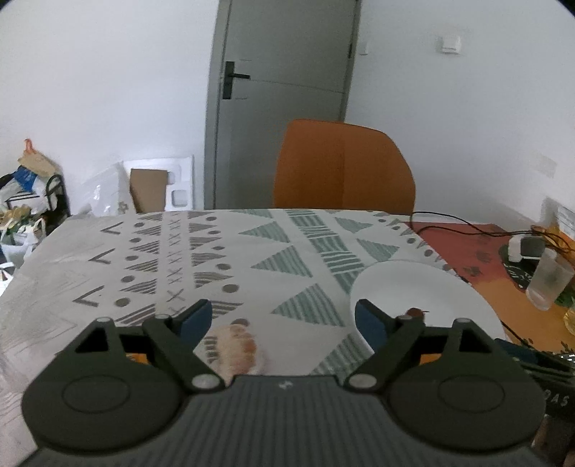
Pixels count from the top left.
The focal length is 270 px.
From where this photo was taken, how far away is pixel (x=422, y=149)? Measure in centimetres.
103.1 cm

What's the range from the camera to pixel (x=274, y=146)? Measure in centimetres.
160.1 cm

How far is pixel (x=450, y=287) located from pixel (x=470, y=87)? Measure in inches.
34.9 in

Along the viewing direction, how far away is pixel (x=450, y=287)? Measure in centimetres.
30.9 cm

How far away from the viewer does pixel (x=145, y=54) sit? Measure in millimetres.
1087 mm

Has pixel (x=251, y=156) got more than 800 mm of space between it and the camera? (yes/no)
Yes

